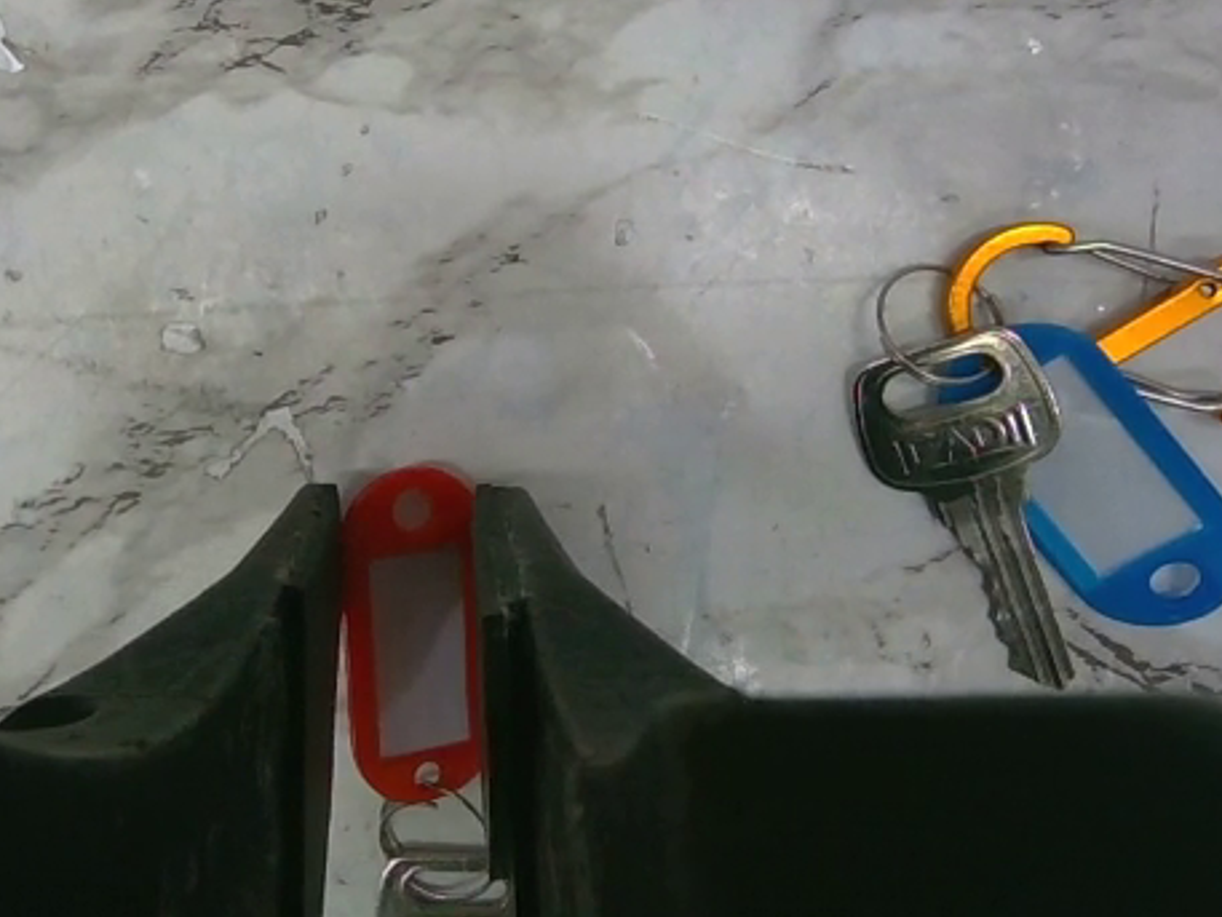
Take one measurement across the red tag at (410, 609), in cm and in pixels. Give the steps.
Actual size ≈ 4.9 cm
Endpoints: (404, 469), (419, 800)
Size in pixels = √((419 − 404)² + (800 − 469)²) = 331 px
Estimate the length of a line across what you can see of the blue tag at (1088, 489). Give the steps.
Actual size ≈ 2.2 cm
Endpoints: (1033, 534), (1167, 427)
Size in pixels = √((1167 − 1033)² + (534 − 427)²) = 171 px
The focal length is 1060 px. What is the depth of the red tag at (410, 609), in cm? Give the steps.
Depth = focal length × actual size / size in pixels = 1060 × 4.9 / 331 = 15.7 cm
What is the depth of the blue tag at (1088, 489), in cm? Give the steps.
Depth = focal length × actual size / size in pixels = 1060 × 2.2 / 171 = 13.6 cm
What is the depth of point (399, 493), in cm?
15.1
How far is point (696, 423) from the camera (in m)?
0.150
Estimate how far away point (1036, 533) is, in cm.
14.4
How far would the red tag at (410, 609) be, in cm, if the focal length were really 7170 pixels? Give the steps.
Depth = focal length × actual size / size in pixels = 7170 × 4.9 / 331 = 106.1 cm
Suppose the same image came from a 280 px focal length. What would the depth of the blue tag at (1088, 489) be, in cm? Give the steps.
Depth = focal length × actual size / size in pixels = 280 × 2.2 / 171 = 3.6 cm
